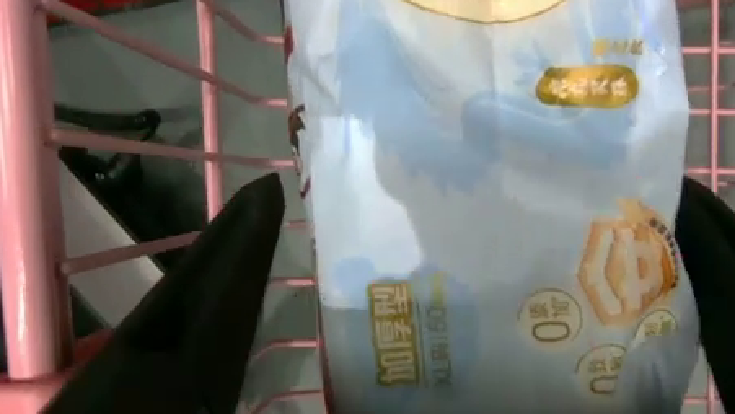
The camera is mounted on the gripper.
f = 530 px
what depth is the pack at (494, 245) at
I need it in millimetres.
95 millimetres
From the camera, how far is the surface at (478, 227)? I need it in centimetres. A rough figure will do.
10 centimetres
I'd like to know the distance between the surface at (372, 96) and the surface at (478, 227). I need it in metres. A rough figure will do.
0.03 metres
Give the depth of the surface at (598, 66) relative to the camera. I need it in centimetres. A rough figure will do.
9 centimetres
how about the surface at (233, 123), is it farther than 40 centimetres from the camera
yes
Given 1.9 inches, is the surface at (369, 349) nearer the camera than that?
no
